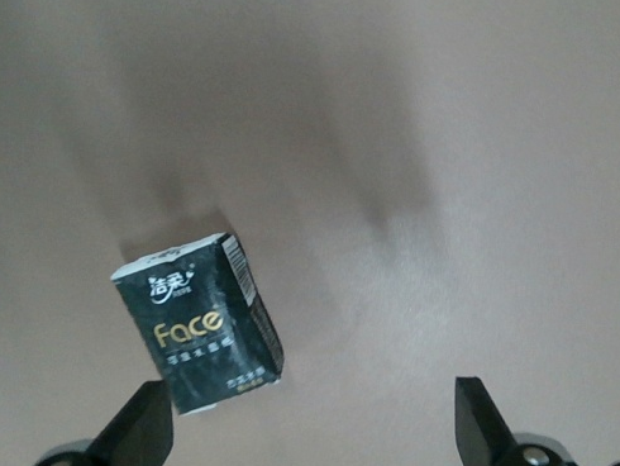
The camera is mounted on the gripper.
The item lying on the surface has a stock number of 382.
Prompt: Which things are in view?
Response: A dark packet of tissues, a plain pale surface and the two black fingers of a gripper are in view.

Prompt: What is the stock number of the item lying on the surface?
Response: 382

Prompt: How far away from the viewer does the surface at [391, 219] sit? I need it in inches.
Response: 9.2

Prompt: What depth does the camera see the black packet seen at [196, 322] at? I need it in inches.
Response: 8.6

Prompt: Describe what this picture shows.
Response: A dark packet with gold and white lettering lies on a plain greyish surface, with black gripper fingertips at the bottom edge and soft shadows above.

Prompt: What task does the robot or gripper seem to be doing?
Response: It seems to be getting ready to pick up, or having just put down, the small item on the surface.

Prompt: Let me know the depth of the surface at [56, 448]. I need it in inches.
Response: 10.4

